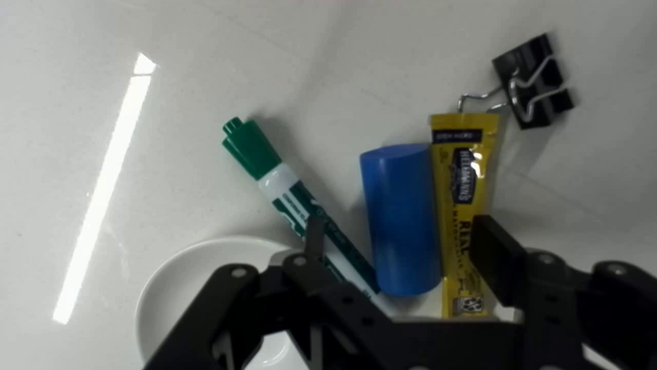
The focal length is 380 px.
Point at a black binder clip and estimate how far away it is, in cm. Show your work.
Pixel: (536, 82)
Endpoints: (496, 57), (531, 128)
Span in the image = √((531 - 496)² + (128 - 57)²) = 79 px
Physical span ≈ 3.2 cm
Depth = focal length · physical span / span in the image = 380 · 3.2 / 79 = 15.4 cm
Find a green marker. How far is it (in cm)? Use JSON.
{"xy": [256, 149], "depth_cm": 16.4}
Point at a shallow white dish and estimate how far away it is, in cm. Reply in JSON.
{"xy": [171, 287], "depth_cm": 19.5}
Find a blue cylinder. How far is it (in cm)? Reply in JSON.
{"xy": [401, 220], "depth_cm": 14.9}
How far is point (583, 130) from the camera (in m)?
0.156
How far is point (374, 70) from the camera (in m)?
0.161
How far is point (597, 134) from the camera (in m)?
0.155
